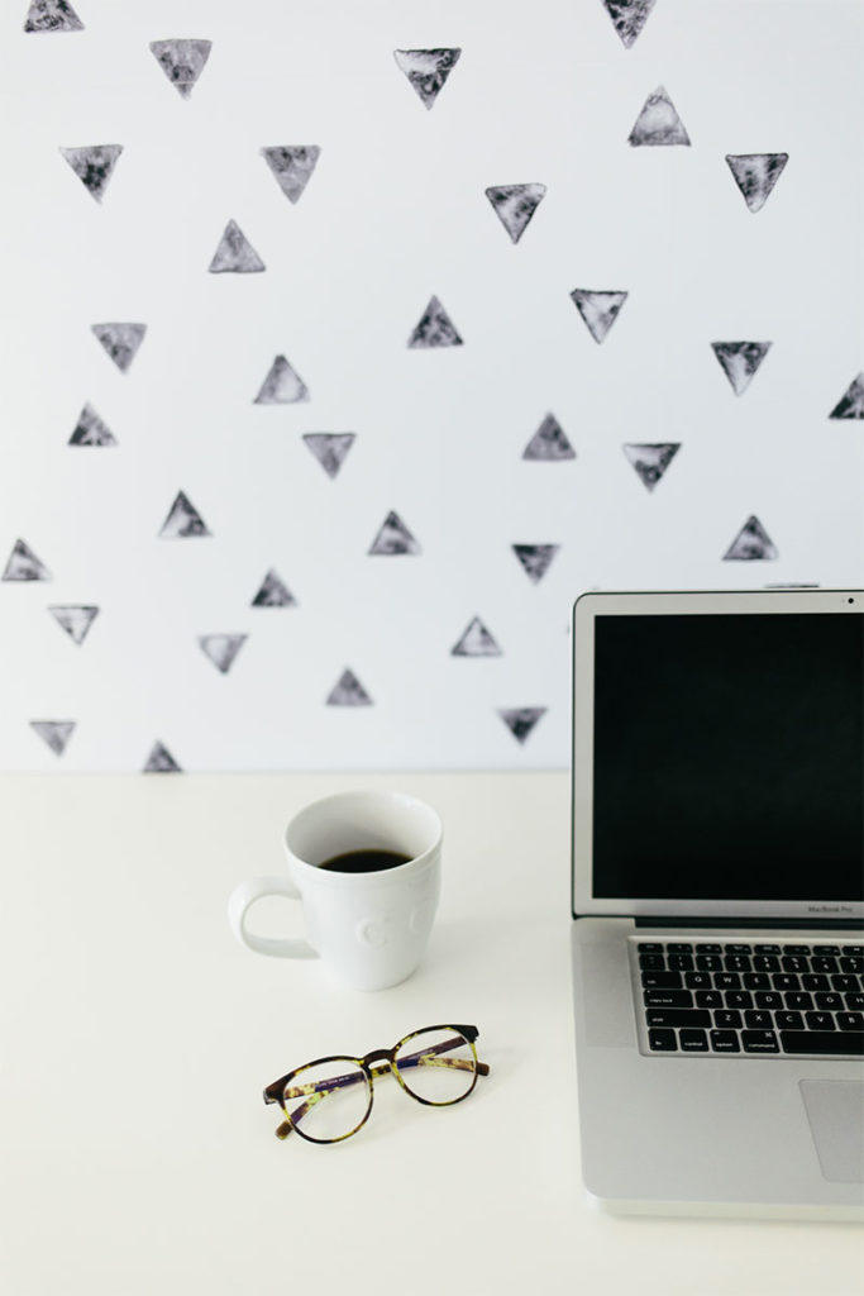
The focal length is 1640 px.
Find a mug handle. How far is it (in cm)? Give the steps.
Position in the image: (266, 942)
Opposite edges: (240, 882), (291, 958)
Apparent span = sqrt((291 - 240)^2 + (958 - 882)^2) = 92 px
True span ≈ 5.8 cm
Distance = focal length * true span / apparent span = 1640 * 5.8 / 92 = 103.4 cm
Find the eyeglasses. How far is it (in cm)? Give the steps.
Position in the image: (353, 1081)
Opposite edges: (267, 1101), (475, 1053)
Apparent span = sqrt((475 - 267)^2 + (1101 - 1053)^2) = 213 px
True span ≈ 12.9 cm
Distance = focal length * true span / apparent span = 1640 * 12.9 / 213 = 99.3 cm
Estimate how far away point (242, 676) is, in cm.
132.6
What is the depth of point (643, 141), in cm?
115.5
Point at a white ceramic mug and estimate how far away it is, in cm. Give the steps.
Position in the image: (356, 903)
Opposite edges: (292, 957), (425, 804)
Apparent span = sqrt((425 - 292)^2 + (957 - 804)^2) = 203 px
True span ≈ 12.9 cm
Distance = focal length * true span / apparent span = 1640 * 12.9 / 203 = 104.2 cm
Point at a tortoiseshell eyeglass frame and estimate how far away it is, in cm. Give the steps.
Position in the image: (373, 1070)
Opposite edges: (265, 1100), (475, 1048)
Apparent span = sqrt((475 - 265)^2 + (1100 - 1048)^2) = 216 px
True span ≈ 13.1 cm
Distance = focal length * true span / apparent span = 1640 * 13.1 / 216 = 99.5 cm
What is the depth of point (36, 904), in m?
1.168
